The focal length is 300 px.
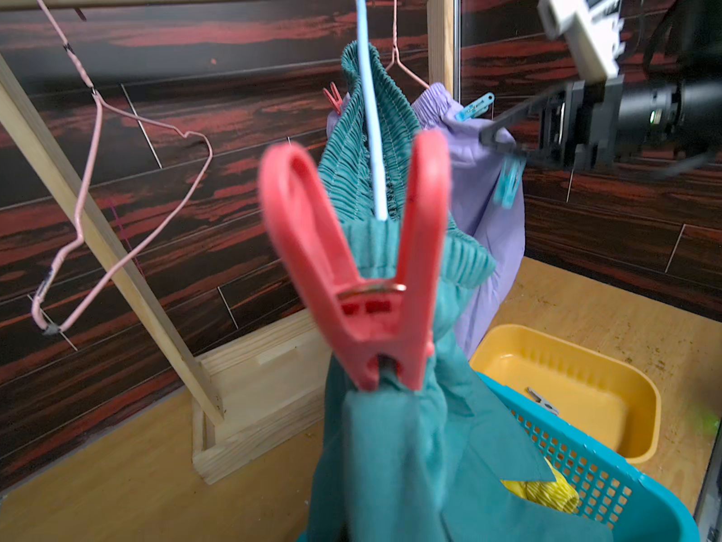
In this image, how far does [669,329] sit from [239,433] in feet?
2.551

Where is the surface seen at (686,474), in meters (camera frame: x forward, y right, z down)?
(0.352, 0.419, 0.245)

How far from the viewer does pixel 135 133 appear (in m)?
0.494

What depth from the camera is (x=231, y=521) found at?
423mm

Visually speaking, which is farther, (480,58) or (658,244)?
(480,58)

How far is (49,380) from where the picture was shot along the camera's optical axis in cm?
53.1

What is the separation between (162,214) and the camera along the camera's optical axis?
54.9cm

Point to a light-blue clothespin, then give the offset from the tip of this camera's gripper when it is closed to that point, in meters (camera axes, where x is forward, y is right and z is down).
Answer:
(508, 184), offset (0.263, 0.173, -0.151)

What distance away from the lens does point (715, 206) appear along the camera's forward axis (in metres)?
0.500

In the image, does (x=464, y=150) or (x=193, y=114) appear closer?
(x=464, y=150)

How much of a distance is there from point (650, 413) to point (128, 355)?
830mm

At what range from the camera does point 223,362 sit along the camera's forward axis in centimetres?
63.2

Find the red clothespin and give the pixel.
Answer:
(377, 329)

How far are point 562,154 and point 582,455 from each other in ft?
0.984

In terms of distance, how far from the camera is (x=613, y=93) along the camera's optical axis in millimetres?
220

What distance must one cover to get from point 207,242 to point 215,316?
0.499ft

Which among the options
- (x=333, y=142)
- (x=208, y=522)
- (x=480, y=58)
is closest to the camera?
(x=333, y=142)

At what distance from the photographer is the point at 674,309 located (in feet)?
1.845

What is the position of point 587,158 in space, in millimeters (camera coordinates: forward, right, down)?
(239, 190, -88)

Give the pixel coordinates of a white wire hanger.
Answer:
(372, 118)
